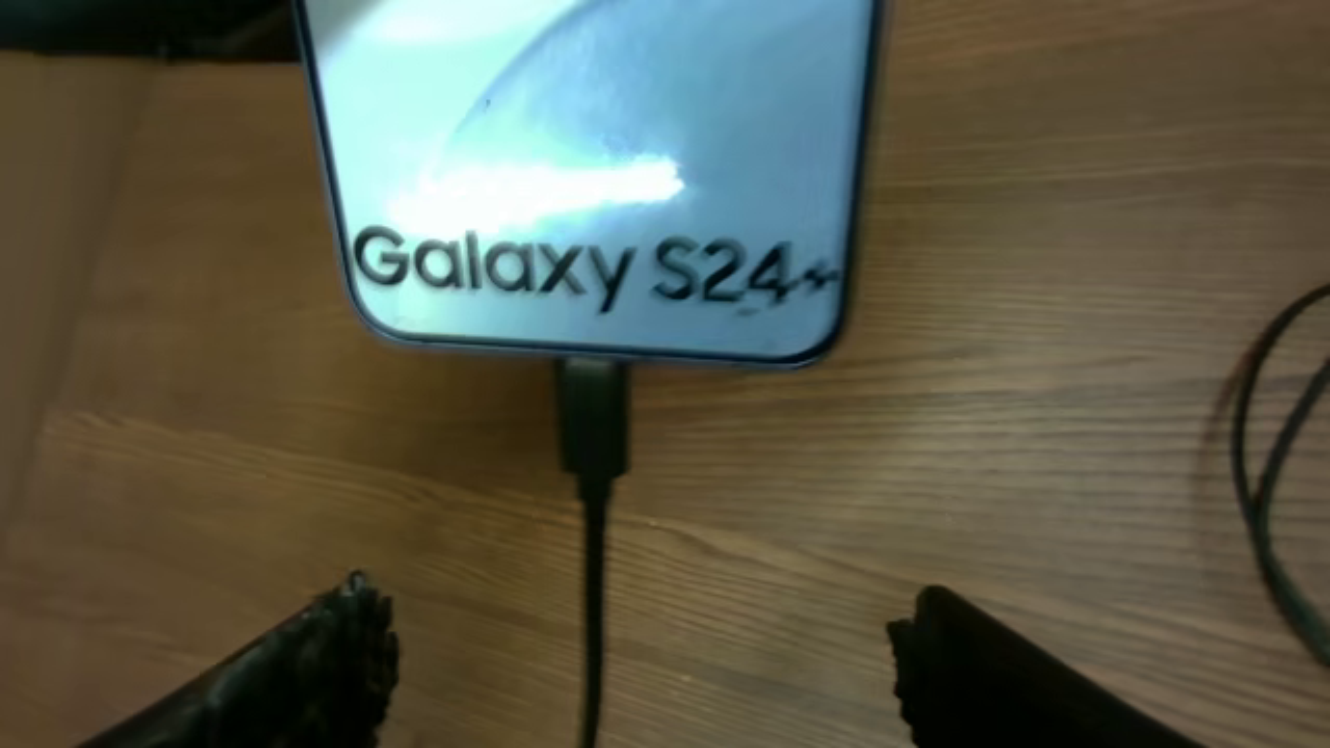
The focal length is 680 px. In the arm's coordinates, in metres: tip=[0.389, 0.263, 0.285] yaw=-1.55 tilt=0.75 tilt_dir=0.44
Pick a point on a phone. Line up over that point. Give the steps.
Phone: pixel (593, 152)
Going straight down, the gripper lands at: (855, 559)
Error right in the picture ≈ 0.000 m
Error up in the picture ≈ 0.060 m
Picture right, in the arm's axes = (cos(yaw), sin(yaw)) = (cos(-1.55), sin(-1.55)) = (0.021, -1.000)
Picture up, in the arm's axes = (-sin(yaw), cos(yaw)) = (1.000, 0.021)
Move = error right × picture right + error up × picture up = 0.000 × (0.021, -1.000) + 0.060 × (1.000, 0.021) = (0.060, 0.001) m
New position = tip + move = (0.389, 0.263) + (0.060, 0.001) = (0.449, 0.264) m
Distance to move = √(0.060² + 0.001²) = 0.060 m
Already lined up (within 0.02 m)? 0.060 ≥ 0.02, so no
